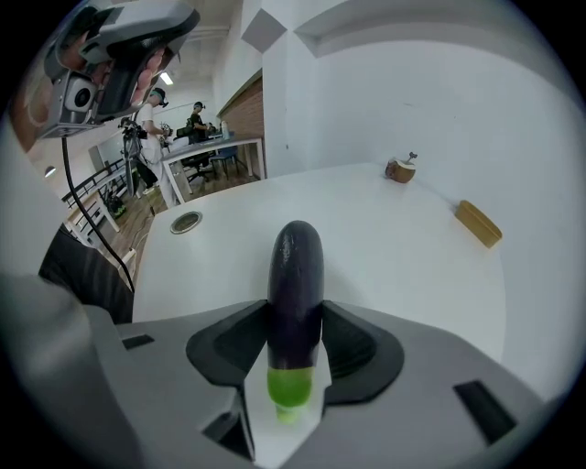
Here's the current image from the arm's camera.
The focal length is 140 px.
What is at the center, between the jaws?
A purple eggplant with a green end
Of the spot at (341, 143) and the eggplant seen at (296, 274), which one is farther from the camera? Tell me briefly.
I think the spot at (341, 143).
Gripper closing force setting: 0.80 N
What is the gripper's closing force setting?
0.80 N
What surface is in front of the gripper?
A white tabletop
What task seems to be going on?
A gripper is holding an eggplant over a white table, picking it up or placing it.
